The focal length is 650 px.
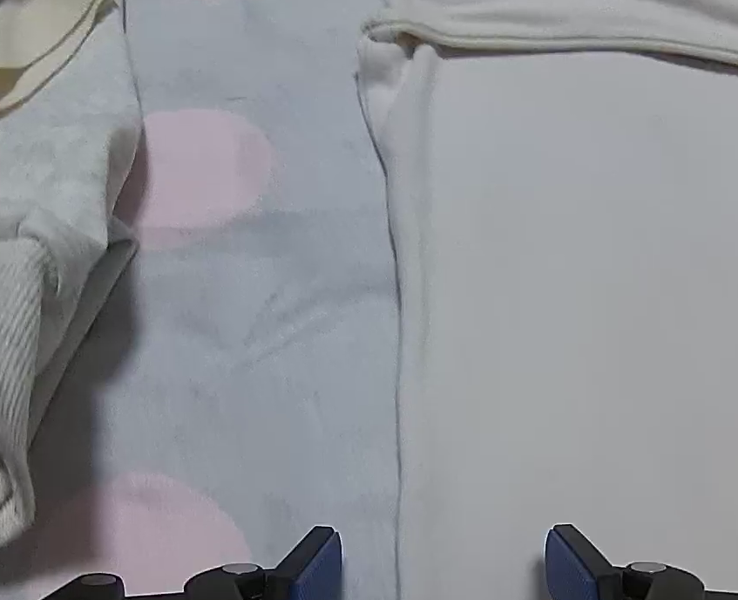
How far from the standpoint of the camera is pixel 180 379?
19.8 cm

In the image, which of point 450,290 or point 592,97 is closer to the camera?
point 450,290

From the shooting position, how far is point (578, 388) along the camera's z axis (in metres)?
0.194

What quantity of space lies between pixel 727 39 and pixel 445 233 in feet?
0.697

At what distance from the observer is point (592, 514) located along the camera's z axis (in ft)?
0.573

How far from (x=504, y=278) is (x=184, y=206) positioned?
0.382 ft

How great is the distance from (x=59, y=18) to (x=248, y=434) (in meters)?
0.204

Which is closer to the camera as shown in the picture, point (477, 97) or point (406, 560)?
point (406, 560)

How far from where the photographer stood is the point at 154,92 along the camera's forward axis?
26.1 centimetres

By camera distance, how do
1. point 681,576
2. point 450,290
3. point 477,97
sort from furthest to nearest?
point 477,97 → point 450,290 → point 681,576

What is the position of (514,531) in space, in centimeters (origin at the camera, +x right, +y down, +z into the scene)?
(4.0, 6.5, 17.3)

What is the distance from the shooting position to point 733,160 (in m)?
0.247

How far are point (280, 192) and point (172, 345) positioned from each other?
0.223 ft

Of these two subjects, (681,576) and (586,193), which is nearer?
(681,576)

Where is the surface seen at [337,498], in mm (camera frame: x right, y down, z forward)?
(-10, 56, 180)

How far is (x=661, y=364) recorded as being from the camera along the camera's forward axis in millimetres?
199

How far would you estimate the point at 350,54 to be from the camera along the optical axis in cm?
27.3

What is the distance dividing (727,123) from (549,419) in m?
0.176

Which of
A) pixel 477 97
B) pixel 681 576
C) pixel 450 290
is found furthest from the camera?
pixel 477 97

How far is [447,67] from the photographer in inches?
10.24

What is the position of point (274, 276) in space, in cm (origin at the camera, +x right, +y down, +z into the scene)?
(-3.1, -0.8, 21.6)

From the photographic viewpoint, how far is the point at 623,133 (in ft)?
0.815

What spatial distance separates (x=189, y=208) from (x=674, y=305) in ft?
0.575
